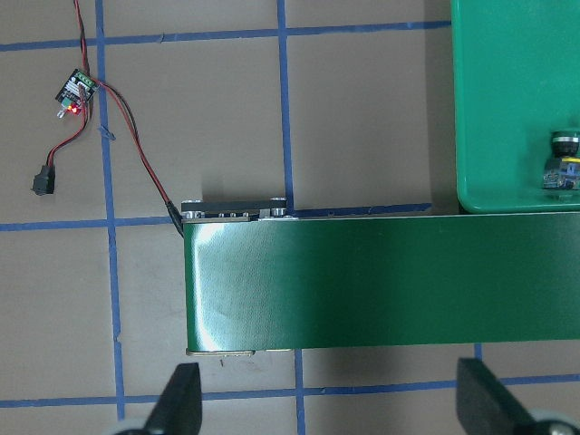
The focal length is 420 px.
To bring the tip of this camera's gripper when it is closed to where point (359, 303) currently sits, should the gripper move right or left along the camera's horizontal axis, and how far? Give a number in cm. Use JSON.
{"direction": "right", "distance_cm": 6.4}

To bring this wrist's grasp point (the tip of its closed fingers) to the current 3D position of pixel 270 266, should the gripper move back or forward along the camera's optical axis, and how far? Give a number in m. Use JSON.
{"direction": "forward", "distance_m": 0.321}

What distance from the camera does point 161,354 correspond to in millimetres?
563

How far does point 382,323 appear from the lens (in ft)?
1.58

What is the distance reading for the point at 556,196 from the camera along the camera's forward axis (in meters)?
0.55

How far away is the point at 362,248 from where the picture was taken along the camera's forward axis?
480mm

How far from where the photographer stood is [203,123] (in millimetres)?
557

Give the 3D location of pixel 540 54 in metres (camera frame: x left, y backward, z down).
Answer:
(-0.327, -0.552, -0.217)

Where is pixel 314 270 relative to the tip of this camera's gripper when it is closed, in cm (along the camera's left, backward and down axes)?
(-1.2, -32.1, 0.1)

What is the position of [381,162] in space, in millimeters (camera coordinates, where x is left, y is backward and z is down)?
(-118, -557, -75)

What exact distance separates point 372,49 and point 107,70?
351 millimetres

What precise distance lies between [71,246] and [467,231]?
0.50 metres

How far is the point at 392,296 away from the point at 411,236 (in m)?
0.07

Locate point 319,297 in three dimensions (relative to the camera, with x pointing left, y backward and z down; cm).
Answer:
(-3.1, -48.1, 9.0)

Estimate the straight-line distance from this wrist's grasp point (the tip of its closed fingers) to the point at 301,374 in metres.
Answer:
0.43

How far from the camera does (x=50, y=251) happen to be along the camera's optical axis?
0.56 meters

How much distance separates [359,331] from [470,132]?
0.30 meters

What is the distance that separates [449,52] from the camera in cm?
55.3

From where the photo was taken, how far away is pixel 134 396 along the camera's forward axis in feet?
1.85

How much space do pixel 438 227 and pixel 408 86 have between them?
0.20 metres

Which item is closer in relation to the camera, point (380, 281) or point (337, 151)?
point (380, 281)

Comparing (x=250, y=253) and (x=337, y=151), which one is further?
(x=337, y=151)

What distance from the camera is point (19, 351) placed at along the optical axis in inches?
22.18

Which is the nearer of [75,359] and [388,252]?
[388,252]

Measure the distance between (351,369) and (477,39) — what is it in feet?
1.53
